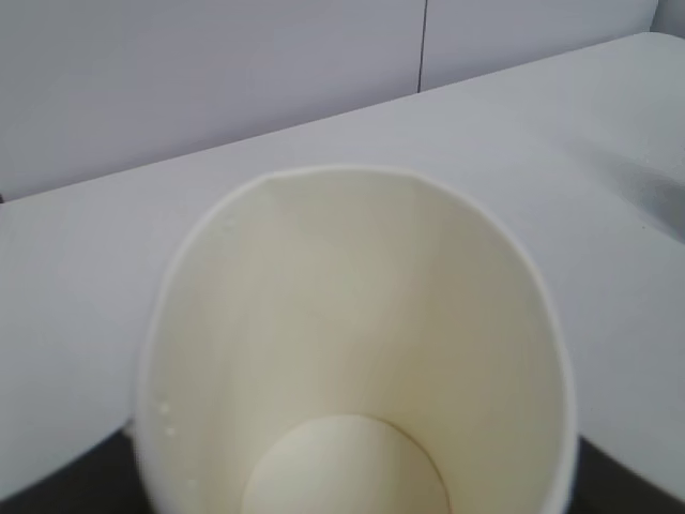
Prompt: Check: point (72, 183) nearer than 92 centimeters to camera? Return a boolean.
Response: True

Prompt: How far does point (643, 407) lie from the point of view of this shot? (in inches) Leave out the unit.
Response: 9.6

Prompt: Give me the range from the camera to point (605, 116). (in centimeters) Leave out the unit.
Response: 48.6

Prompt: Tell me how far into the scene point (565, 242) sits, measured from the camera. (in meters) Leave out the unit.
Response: 0.340

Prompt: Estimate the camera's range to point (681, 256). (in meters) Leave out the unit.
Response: 0.330

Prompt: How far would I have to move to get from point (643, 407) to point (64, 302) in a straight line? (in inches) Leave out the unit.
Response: 11.8

